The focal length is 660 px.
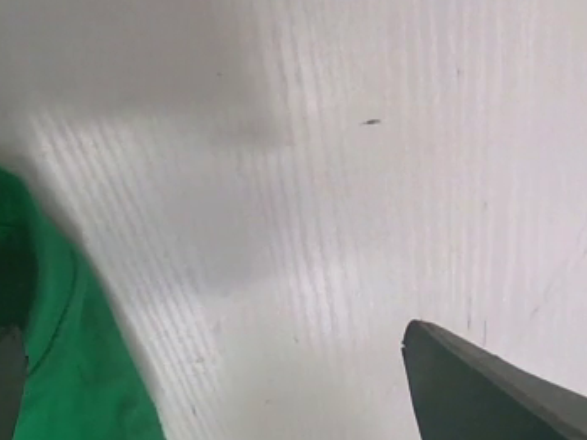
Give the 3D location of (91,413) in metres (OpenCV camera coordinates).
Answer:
(-0.070, 0.067, 0.216)

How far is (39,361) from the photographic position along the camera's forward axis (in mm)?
195

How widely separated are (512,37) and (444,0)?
25mm

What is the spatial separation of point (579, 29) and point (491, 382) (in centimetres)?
13.1

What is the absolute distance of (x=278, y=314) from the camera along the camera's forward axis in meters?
0.221

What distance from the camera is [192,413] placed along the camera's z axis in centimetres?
23.4

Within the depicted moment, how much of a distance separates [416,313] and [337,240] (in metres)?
0.048

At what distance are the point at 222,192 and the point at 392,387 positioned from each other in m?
0.113

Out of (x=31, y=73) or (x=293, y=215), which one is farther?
(x=293, y=215)

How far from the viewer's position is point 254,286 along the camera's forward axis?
213 millimetres

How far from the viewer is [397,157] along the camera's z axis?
20.3cm

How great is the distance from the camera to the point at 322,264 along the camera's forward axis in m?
0.215

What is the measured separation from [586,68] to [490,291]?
0.265 ft

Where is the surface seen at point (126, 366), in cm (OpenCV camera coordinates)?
(-5.5, 4.9, 21.0)

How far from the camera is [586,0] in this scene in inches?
7.68

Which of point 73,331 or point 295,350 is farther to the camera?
point 295,350

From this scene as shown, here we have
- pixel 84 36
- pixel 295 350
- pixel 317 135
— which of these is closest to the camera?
pixel 84 36

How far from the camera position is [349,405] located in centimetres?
25.4

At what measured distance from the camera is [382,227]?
0.215 m

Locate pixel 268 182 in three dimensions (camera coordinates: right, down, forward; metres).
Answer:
(-0.008, -0.011, 0.195)

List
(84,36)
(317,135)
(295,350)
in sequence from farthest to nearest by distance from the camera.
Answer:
(295,350)
(317,135)
(84,36)

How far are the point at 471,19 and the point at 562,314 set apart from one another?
0.420ft

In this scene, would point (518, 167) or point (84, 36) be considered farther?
point (518, 167)
